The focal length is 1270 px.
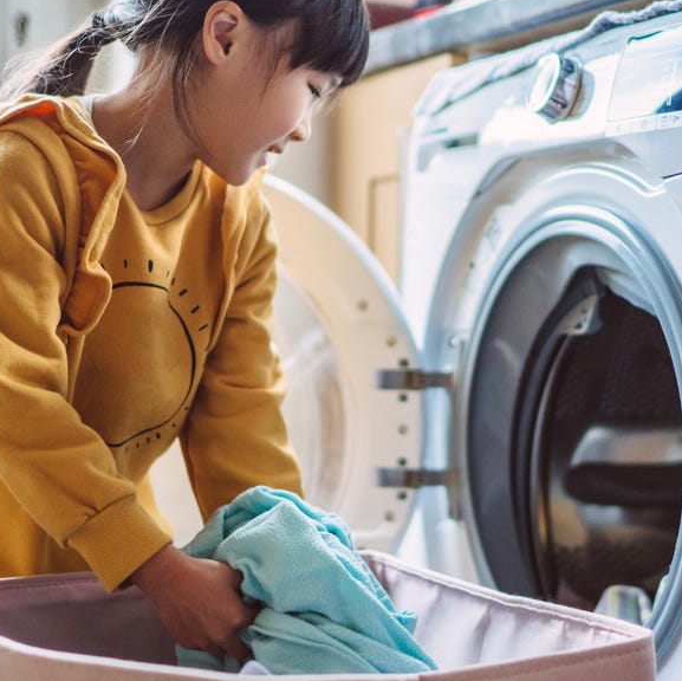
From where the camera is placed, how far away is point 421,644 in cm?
100

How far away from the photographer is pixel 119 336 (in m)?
1.10

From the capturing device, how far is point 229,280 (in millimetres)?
1177

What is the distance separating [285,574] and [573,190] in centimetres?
44

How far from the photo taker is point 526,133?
3.83 feet

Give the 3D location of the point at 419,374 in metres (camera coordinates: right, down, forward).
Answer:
(0.08, 0.04, 1.33)

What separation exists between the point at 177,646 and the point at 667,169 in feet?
1.68

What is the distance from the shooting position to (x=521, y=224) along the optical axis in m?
1.20

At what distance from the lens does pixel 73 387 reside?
1.08 m

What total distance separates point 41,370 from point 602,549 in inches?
23.7

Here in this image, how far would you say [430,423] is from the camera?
1.35 meters

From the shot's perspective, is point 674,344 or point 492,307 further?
point 492,307

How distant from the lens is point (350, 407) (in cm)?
134

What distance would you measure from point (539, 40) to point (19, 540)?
2.40 ft

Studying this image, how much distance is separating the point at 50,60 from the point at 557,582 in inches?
27.4

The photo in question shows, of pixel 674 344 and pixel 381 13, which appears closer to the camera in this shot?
pixel 674 344

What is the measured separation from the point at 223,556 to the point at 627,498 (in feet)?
1.62

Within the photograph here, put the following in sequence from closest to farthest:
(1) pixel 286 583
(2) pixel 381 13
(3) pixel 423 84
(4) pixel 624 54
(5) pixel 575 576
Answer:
(1) pixel 286 583 → (4) pixel 624 54 → (5) pixel 575 576 → (3) pixel 423 84 → (2) pixel 381 13

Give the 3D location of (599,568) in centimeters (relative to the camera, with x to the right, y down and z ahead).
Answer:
(26, 23, 125)

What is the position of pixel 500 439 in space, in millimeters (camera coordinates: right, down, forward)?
(162, 100, 1286)

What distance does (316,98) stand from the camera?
1.15 meters

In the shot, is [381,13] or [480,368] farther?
[381,13]

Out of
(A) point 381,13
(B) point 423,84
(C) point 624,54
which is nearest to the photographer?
(C) point 624,54
